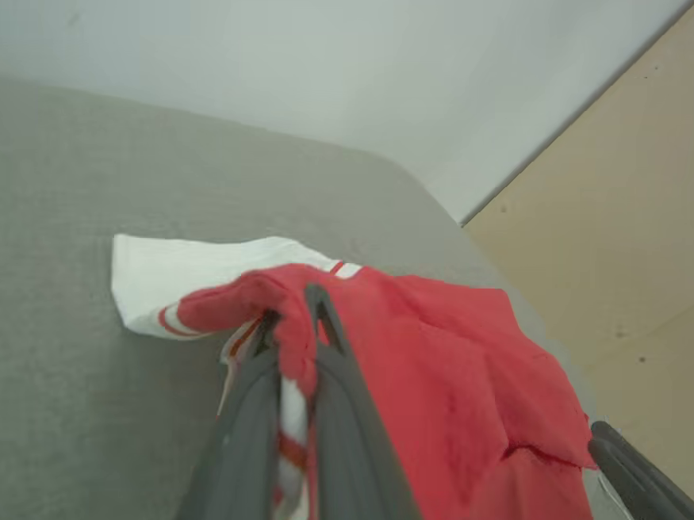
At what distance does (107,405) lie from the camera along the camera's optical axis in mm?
152

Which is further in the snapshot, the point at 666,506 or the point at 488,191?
the point at 488,191

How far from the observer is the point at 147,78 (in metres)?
0.459

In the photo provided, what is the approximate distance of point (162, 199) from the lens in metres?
0.277

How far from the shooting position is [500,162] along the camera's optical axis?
1.113 m

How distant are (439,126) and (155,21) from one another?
1.925 ft

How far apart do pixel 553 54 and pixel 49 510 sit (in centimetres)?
106.9

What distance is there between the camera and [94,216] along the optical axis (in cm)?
22.2

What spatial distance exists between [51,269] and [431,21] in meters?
0.663

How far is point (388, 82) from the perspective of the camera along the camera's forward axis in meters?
0.690

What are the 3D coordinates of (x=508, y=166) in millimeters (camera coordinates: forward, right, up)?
(1124, 431, 249)

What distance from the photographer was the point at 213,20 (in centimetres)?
46.1

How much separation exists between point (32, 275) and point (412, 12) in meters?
0.637

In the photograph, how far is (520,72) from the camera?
2.855 feet

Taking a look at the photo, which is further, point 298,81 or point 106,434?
point 298,81

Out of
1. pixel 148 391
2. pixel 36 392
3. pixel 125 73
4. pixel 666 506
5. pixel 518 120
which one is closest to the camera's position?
pixel 36 392

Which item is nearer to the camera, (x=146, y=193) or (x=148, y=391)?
(x=148, y=391)

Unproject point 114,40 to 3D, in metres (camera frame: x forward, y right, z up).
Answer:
(0.409, -0.258, 0.247)

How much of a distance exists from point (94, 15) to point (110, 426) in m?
0.437

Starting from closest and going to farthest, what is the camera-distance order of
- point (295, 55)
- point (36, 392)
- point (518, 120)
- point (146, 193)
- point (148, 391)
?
point (36, 392)
point (148, 391)
point (146, 193)
point (295, 55)
point (518, 120)

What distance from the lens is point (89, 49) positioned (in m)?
0.398

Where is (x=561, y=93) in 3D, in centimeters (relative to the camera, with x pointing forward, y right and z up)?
(102.8, 51.6, 40.2)
